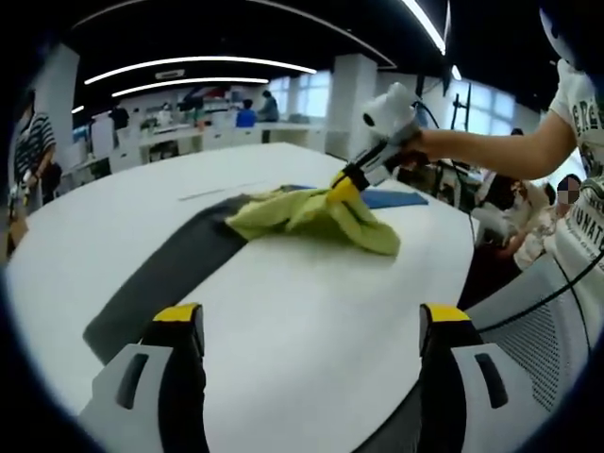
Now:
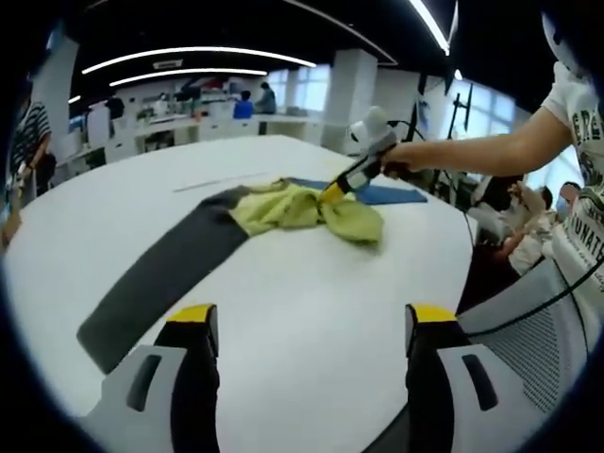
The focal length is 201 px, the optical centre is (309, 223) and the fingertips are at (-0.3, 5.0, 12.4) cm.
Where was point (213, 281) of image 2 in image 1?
[211, 285]
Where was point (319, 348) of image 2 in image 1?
[317, 349]
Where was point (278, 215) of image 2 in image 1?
[279, 220]
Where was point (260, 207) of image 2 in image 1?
[261, 213]
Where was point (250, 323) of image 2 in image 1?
[247, 324]
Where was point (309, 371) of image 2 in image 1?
[306, 370]
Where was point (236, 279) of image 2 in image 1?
[235, 283]
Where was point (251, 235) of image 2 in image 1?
[251, 240]
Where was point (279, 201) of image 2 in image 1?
[281, 207]
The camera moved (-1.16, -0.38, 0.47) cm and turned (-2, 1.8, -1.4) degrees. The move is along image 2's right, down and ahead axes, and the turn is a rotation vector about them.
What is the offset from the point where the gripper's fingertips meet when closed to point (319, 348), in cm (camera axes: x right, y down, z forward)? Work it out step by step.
In image 1: (317, 349)
Lens distortion: too large to triangulate
Depth by eye ~ 17.4 cm
Right of the camera ~ 1.0 cm
Down from the camera ~ 12.7 cm
Offset = (right, down, depth) - fingertips = (1.0, 12.7, 17.4) - (-0.3, 5.0, 12.4) = (1.3, 7.7, 5.0) cm
Between the fingers? no
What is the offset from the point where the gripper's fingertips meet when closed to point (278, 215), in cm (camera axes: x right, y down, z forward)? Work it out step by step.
In image 1: (279, 220)
Lens distortion: small
Corrected for the turn = (279, 220) rotated by (2, -1.8, 1.4) degrees = (273, 212)
Parallax in x = 273 - 278 = -5 px, too small to triangulate
Depth by eye ~ 34.2 cm
Right of the camera = (x - centre x) * depth / focal length = (278 - 309) * 34.2 / 201 = -5.3 cm
Down from the camera = (y - centre y) * depth / focal length = (215 - 223) * 34.2 / 201 = -1.4 cm
Offset = (right, down, depth) - fingertips = (-5.3, -1.4, 34.2) - (-0.3, 5.0, 12.4) = (-5.0, -6.4, 21.8) cm
Between the fingers? no
